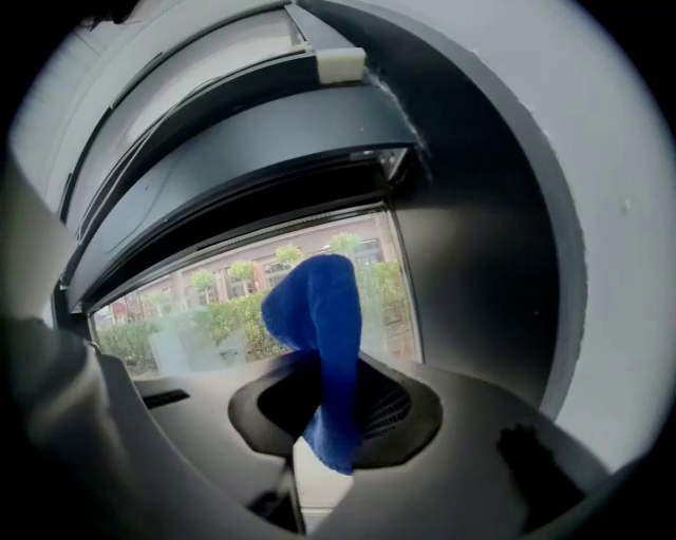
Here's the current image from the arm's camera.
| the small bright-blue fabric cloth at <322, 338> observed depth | 8.9 centimetres |
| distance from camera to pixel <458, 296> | 8.6 centimetres |
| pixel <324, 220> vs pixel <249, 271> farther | pixel <249, 271> |
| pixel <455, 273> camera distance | 8.6 centimetres |
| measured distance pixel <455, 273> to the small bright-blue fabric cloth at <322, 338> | 9.0 centimetres |
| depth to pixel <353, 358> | 8.3 centimetres |
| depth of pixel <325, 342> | 8.7 centimetres |
